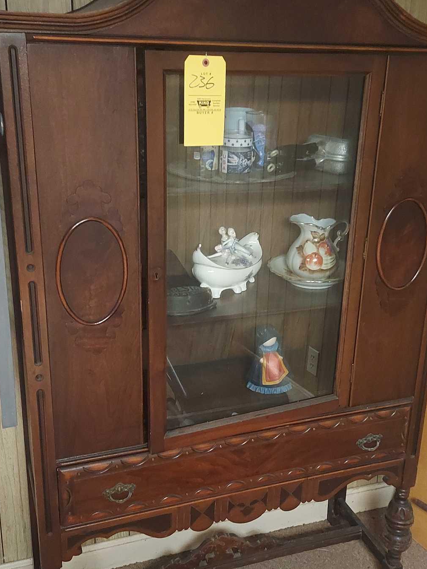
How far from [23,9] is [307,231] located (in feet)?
2.51

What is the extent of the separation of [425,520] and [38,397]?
1340 mm

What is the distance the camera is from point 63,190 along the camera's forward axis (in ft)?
3.80

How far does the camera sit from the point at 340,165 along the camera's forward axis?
54.9 inches

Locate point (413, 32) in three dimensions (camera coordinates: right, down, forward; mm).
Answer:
(399, -504, 1279)

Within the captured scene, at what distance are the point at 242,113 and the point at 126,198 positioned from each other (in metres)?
0.32

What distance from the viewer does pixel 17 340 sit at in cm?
143

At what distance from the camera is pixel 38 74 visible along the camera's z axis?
1088mm

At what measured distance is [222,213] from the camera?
1415mm

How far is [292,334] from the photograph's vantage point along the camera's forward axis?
5.08 ft

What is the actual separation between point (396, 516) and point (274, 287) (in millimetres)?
766

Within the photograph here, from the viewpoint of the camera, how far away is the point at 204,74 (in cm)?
118

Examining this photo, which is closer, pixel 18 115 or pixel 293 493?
pixel 18 115

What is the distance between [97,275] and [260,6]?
0.58 metres

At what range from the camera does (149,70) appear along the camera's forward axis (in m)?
1.14

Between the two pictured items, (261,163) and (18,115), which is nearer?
(18,115)

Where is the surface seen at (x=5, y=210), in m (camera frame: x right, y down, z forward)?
(-0.43, -0.15, 1.36)

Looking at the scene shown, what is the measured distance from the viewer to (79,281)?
122cm

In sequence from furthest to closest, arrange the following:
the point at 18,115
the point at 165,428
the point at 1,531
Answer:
the point at 1,531 > the point at 165,428 > the point at 18,115

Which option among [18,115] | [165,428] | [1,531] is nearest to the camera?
[18,115]

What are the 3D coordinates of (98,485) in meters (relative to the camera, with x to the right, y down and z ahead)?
(-0.24, 0.42, 1.36)

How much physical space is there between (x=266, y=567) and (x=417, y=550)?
0.49 metres

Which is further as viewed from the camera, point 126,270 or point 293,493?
point 293,493
